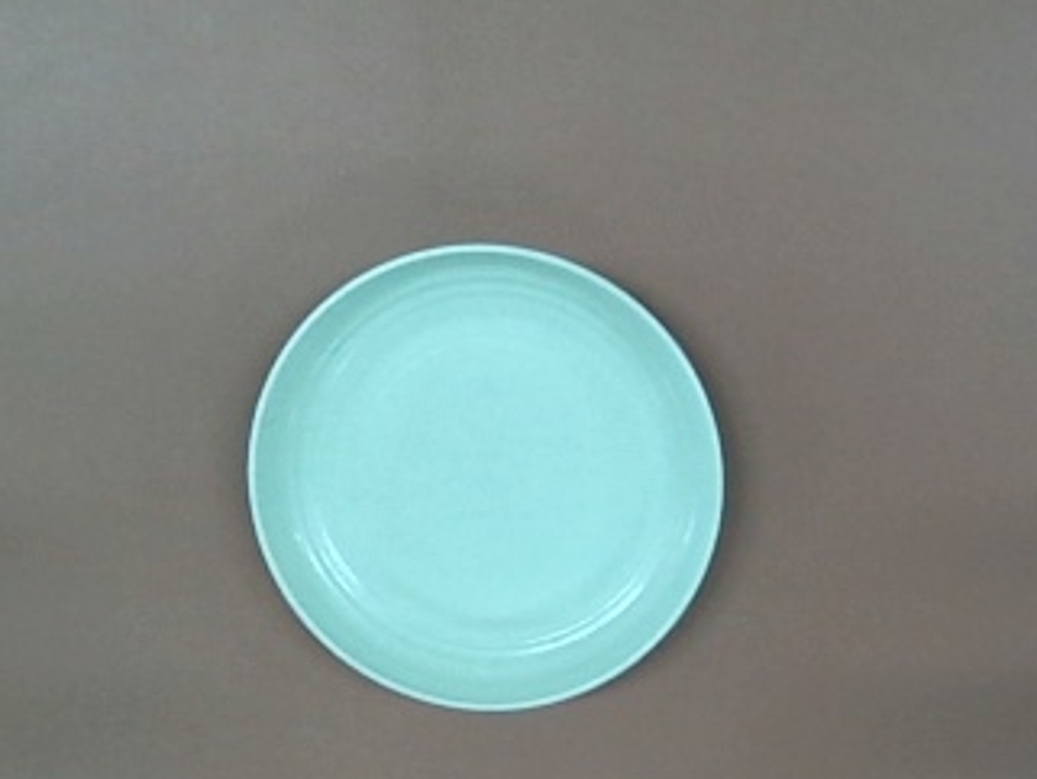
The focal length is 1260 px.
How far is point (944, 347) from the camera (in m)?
0.527
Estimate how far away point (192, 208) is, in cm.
52.6
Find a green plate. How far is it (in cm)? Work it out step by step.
Pixel: (482, 437)
Endpoints: (250, 478), (722, 478)
Apparent size = 722 - 250 = 472 px
Actual size: about 19.9 cm
Depth = focal length * actual size / apparent size = 1260 * 19.9 / 472 = 53.1 cm
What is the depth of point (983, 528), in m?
0.543
